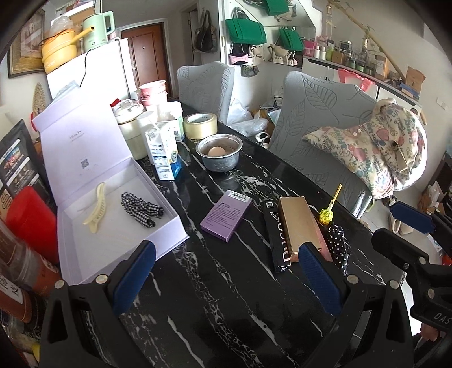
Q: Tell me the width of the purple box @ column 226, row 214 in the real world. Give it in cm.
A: 5.1 centimeters.
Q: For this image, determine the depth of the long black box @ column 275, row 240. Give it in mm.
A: 233 millimeters.
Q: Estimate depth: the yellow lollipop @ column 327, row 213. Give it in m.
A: 0.256 meters.
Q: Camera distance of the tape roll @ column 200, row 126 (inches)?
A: 18.2 inches.
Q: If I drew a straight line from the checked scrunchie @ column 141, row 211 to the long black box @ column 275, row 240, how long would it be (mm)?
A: 230 millimeters.
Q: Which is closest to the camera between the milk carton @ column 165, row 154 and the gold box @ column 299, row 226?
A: The gold box.
